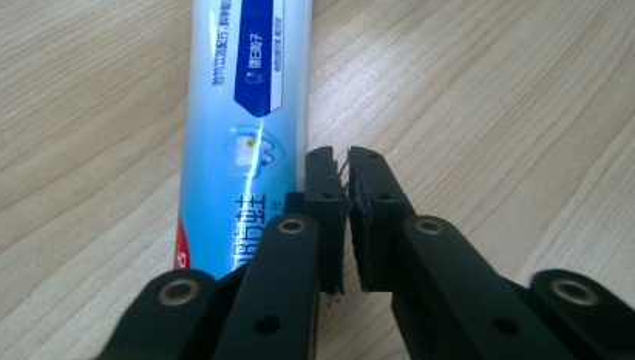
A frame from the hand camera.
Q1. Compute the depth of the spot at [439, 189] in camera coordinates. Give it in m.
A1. 0.133 metres

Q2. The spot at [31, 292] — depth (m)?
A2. 0.109 metres

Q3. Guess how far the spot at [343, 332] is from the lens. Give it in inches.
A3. 4.6 inches

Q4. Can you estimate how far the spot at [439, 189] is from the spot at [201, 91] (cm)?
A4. 9.4 centimetres

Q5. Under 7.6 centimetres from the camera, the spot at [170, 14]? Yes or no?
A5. No

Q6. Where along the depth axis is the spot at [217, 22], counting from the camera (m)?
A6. 0.111 metres

